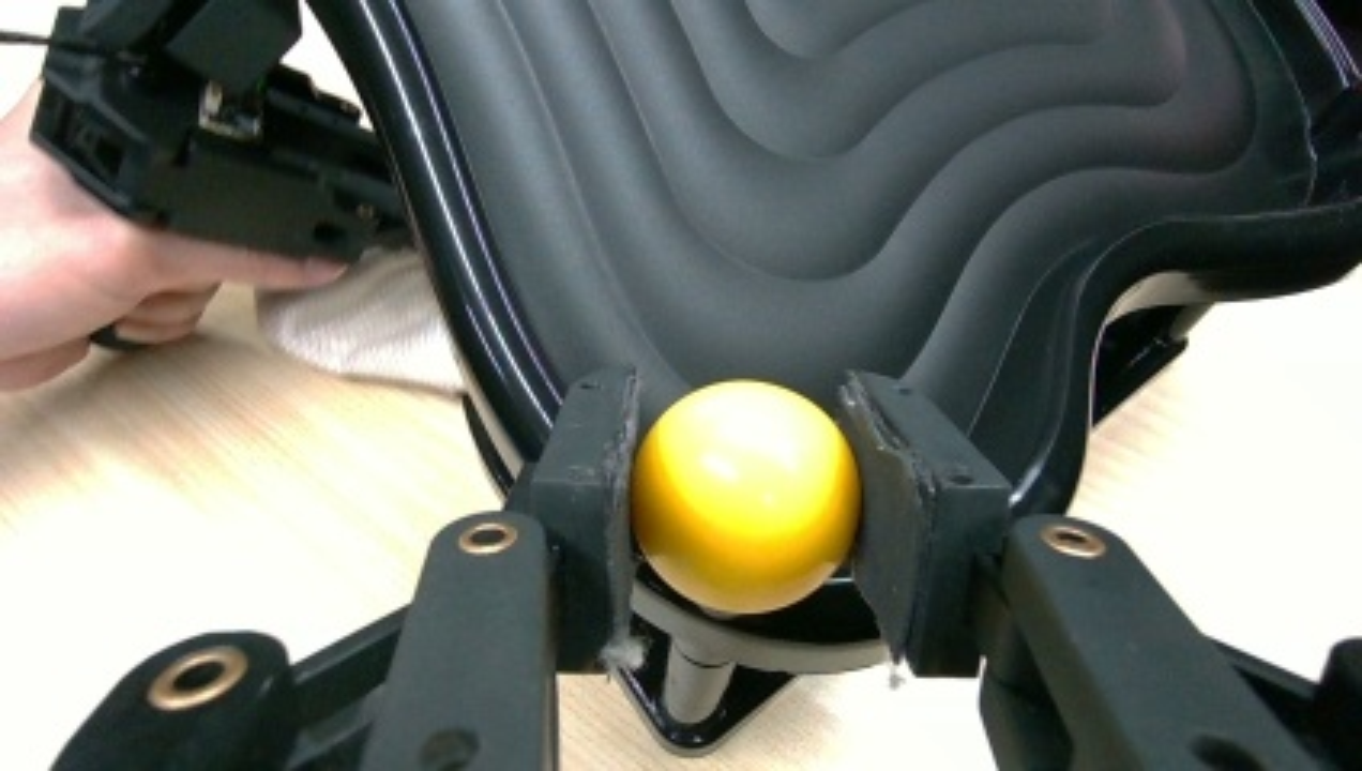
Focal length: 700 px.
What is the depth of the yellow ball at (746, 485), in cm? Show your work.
True size ≈ 3.0 cm
Edge pixels: (746, 380), (746, 611)
Size in pixels = 611 − 380 = 231 px
Distance = focal length × true size / size in pixels = 700 × 3.0 / 231 = 9.1 cm
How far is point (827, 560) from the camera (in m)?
0.089
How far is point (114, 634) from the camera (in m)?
0.207
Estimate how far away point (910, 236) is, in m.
0.170
